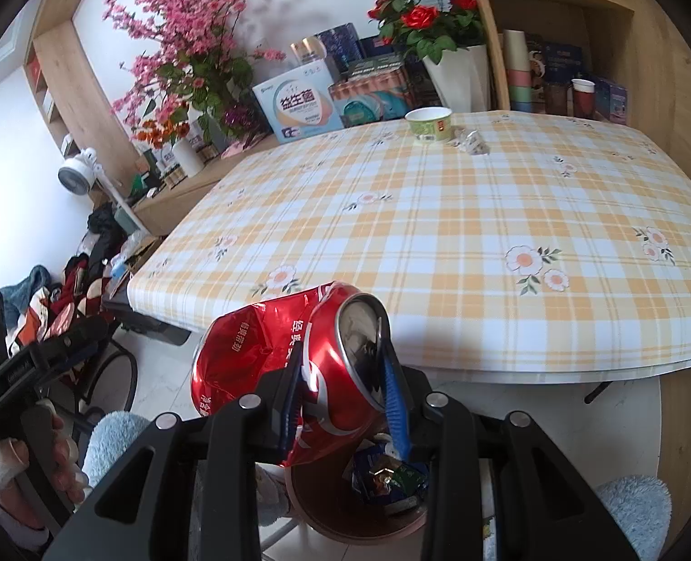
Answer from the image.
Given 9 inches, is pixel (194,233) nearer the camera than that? nope
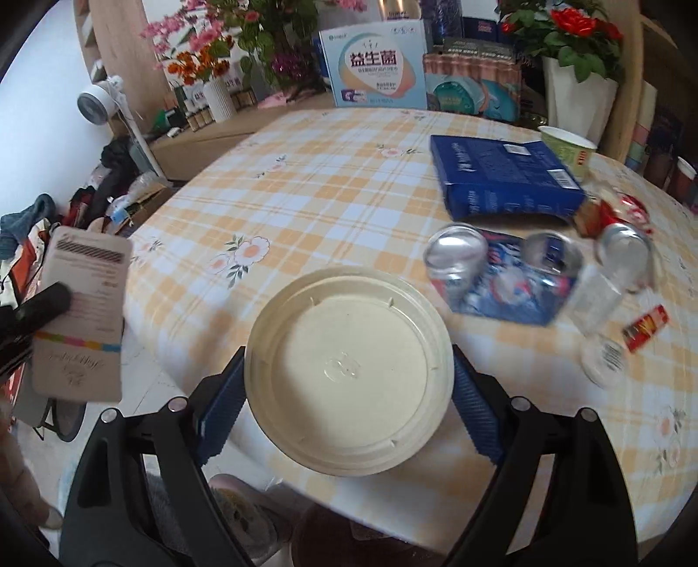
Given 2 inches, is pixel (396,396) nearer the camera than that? nope
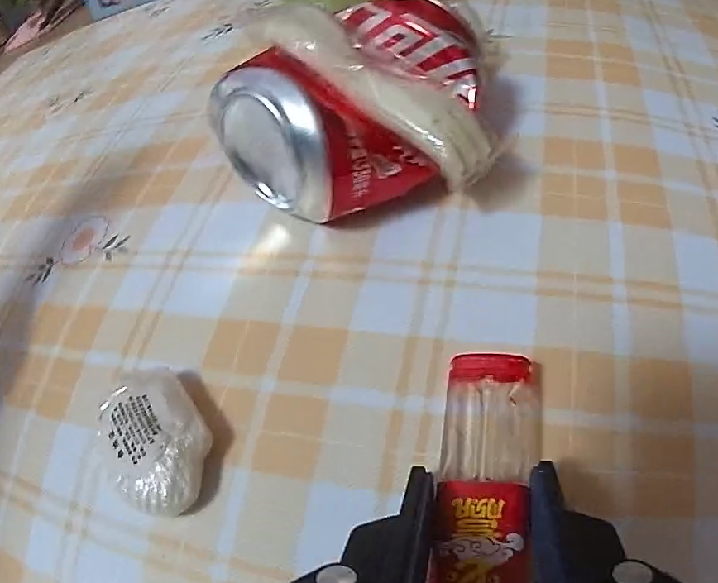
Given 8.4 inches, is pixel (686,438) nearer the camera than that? yep
